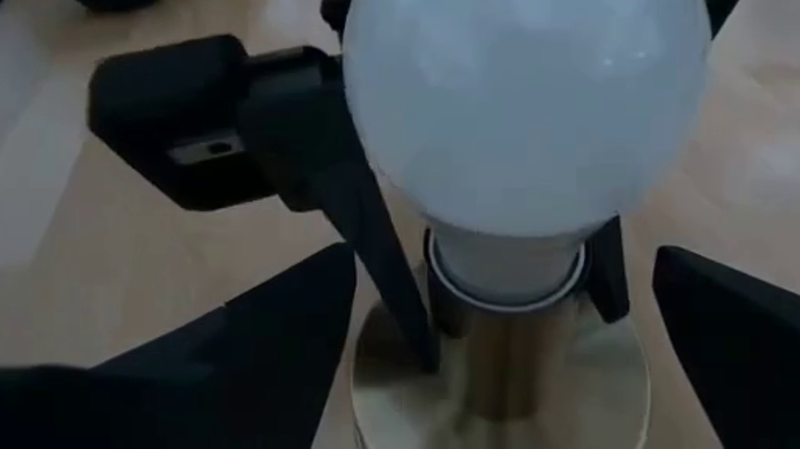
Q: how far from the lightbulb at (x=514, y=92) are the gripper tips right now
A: approx. 0.051 m
